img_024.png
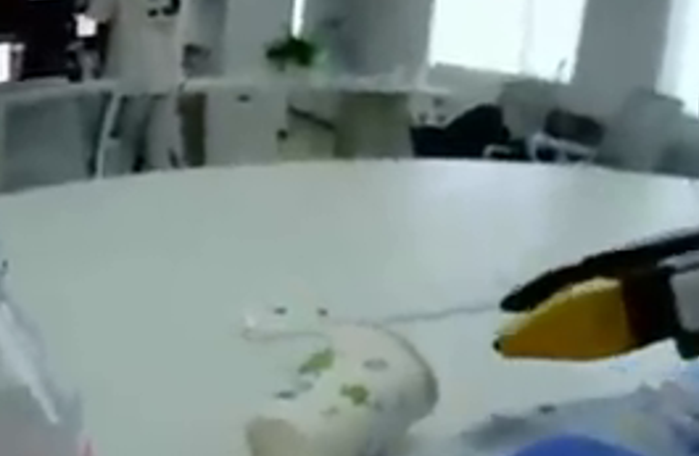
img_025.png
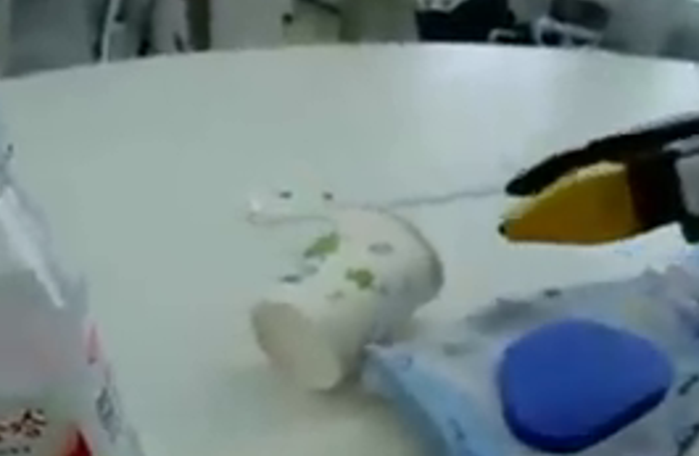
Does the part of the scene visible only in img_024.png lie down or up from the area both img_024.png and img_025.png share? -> up
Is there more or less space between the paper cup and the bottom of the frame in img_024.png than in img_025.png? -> less
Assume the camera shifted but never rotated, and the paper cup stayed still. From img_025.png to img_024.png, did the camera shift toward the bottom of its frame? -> no
